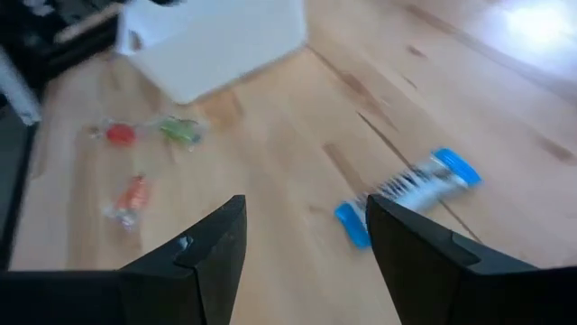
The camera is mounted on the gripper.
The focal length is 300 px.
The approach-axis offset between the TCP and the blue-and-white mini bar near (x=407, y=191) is 8.2 cm.
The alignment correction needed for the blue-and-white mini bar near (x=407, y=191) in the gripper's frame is 7.0 cm to the right and 3.3 cm down.
